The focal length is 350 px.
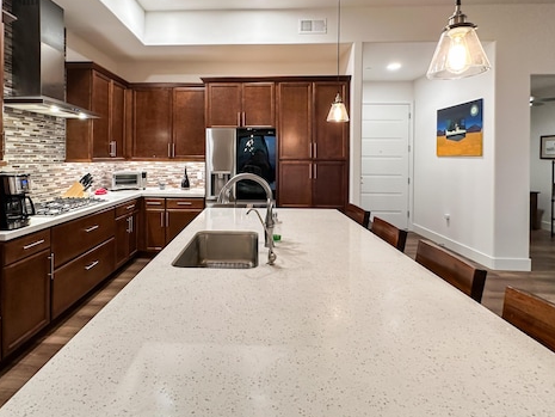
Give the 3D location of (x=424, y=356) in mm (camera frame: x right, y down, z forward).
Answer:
(296, 302, 776)

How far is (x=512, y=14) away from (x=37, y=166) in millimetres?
5451

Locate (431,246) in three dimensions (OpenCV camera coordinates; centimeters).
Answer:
(66, 16, 162)

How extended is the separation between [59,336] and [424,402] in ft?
8.89

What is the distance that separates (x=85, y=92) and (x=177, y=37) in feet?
4.27

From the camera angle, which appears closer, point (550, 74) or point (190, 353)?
point (190, 353)

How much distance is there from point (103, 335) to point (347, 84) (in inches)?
169

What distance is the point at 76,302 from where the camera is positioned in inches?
117

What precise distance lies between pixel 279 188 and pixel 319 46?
5.89 feet

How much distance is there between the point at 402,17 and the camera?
4235 millimetres

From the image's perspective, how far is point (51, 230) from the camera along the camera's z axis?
7.86 feet

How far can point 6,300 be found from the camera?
198 centimetres

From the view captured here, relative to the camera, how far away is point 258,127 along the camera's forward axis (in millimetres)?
4418

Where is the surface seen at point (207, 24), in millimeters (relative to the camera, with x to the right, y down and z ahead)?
(-867, -2242, 4124)

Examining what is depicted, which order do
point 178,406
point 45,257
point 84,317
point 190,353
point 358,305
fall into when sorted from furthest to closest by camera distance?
point 84,317 → point 45,257 → point 358,305 → point 190,353 → point 178,406

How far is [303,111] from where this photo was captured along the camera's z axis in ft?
14.6

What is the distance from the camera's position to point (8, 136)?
2.67m

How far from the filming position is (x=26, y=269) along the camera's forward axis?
2145 millimetres

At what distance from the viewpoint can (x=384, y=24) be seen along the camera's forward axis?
4.24 meters

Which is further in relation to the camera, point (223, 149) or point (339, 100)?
point (223, 149)

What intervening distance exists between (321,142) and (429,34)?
5.71 ft

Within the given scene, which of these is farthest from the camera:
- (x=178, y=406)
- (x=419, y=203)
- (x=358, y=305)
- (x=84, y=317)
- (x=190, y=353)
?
(x=419, y=203)

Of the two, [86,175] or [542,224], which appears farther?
[542,224]
